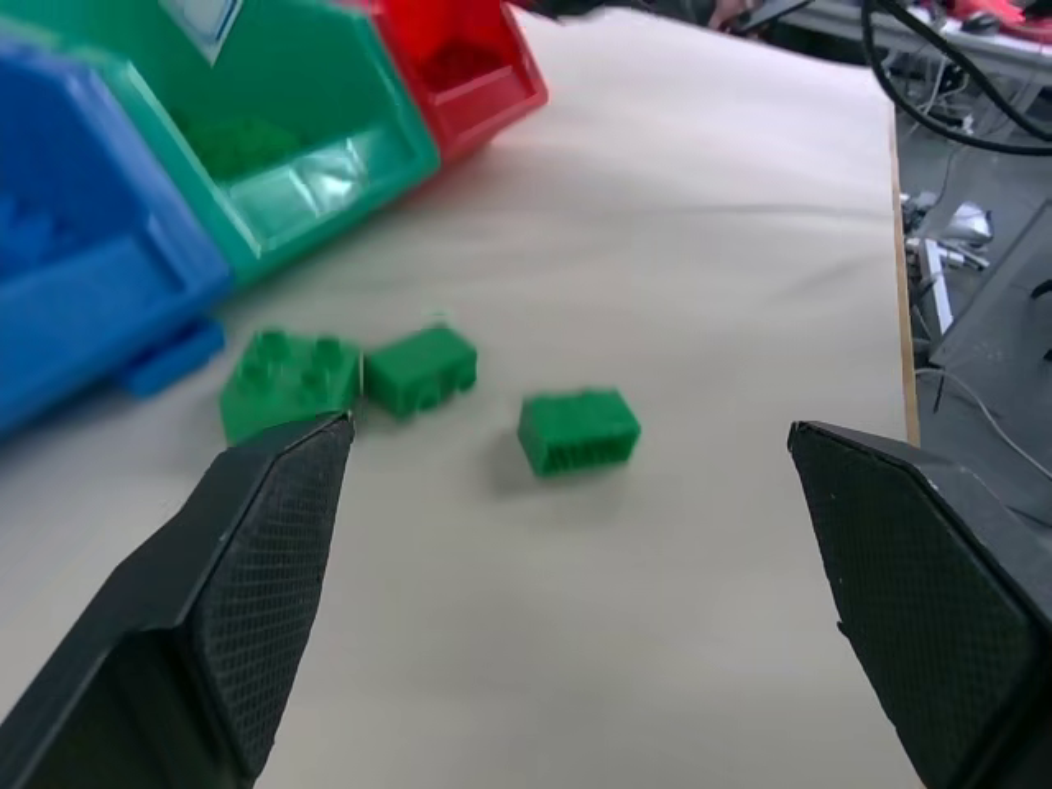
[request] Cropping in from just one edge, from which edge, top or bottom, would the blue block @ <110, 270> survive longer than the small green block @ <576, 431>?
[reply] bottom
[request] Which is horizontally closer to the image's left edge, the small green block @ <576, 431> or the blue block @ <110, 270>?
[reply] the blue block
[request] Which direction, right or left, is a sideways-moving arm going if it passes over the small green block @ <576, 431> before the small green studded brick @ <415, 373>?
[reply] left
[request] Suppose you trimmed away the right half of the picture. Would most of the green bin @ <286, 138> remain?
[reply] yes
